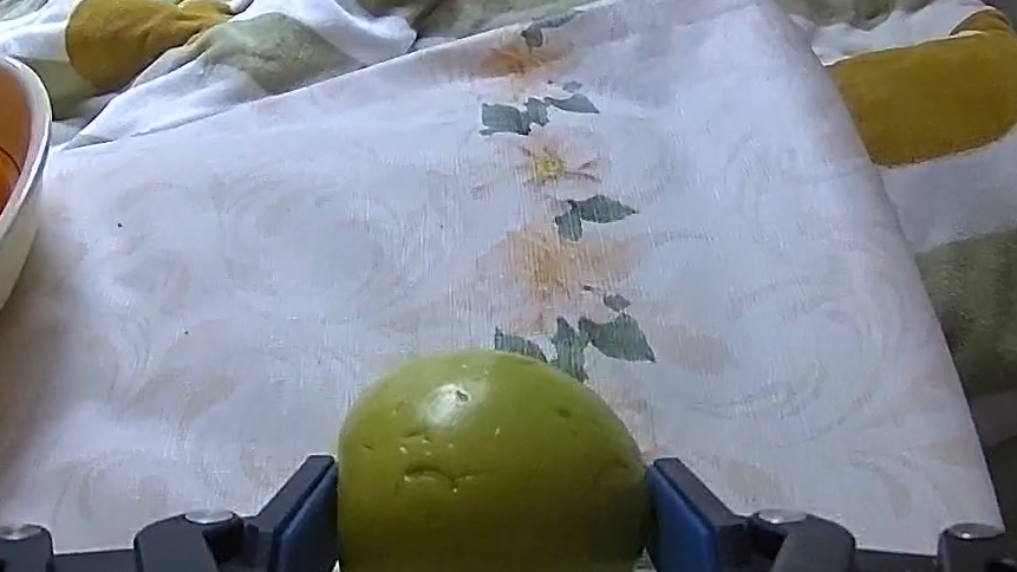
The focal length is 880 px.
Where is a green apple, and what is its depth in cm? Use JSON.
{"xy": [491, 487], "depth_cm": 11.6}
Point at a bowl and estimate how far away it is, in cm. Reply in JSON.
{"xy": [0, 97], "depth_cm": 26.1}
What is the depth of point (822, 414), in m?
0.175
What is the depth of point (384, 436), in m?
0.122
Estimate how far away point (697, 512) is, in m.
0.109
